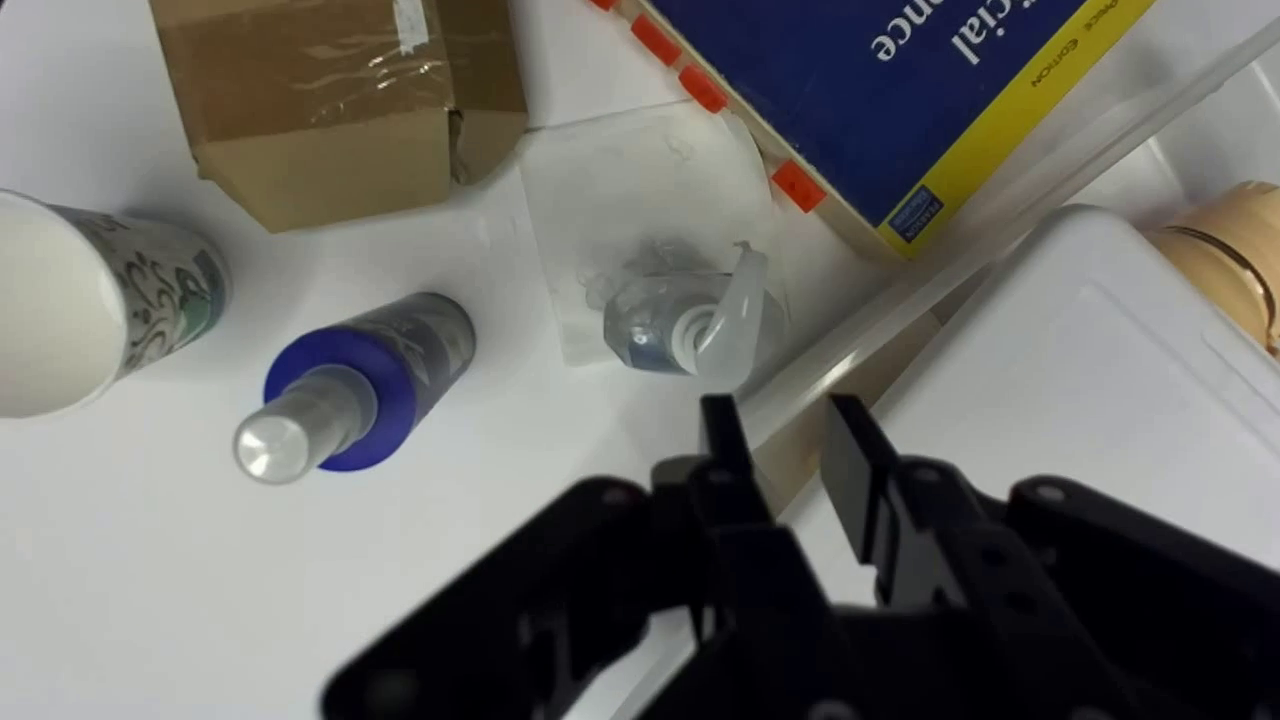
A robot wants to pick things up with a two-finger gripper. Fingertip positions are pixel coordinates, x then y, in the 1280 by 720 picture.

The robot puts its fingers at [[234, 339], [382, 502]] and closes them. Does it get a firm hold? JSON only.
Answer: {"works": true}

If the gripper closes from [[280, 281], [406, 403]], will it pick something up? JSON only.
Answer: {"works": false, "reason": "slips"}

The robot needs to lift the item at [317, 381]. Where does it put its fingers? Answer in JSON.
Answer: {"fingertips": [[259, 353], [369, 482]]}

